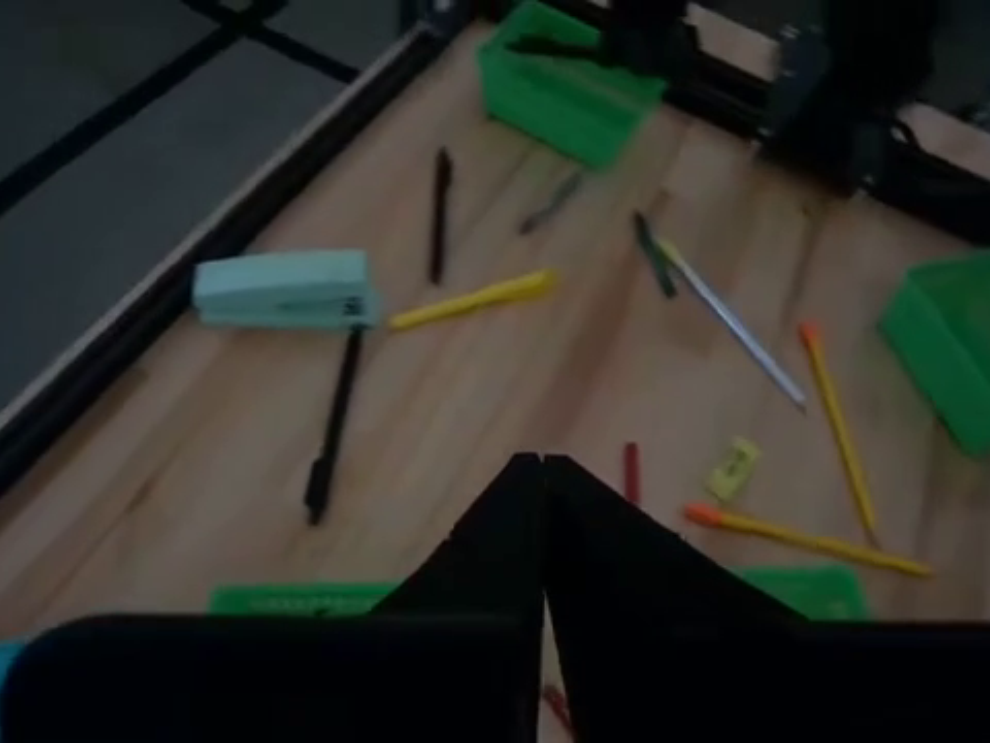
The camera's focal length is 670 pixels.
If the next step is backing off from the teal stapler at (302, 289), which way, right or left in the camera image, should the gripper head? Right
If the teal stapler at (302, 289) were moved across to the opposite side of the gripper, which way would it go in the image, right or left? Right
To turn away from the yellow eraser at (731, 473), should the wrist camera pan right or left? Left
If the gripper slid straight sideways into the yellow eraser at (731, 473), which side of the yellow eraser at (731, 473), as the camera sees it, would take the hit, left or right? Left
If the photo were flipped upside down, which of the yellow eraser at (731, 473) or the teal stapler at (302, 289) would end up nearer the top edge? The yellow eraser
